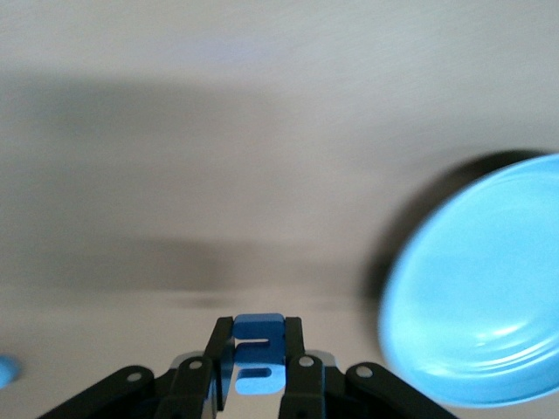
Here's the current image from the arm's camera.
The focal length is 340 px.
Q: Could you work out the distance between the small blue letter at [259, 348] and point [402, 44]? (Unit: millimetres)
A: 171 millimetres
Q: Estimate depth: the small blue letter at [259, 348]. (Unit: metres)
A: 0.138 metres
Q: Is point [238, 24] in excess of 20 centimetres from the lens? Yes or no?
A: No
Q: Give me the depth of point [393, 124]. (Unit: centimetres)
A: 19.8 centimetres
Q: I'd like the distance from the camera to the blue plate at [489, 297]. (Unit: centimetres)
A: 24.8 centimetres
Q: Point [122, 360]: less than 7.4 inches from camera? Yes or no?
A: No
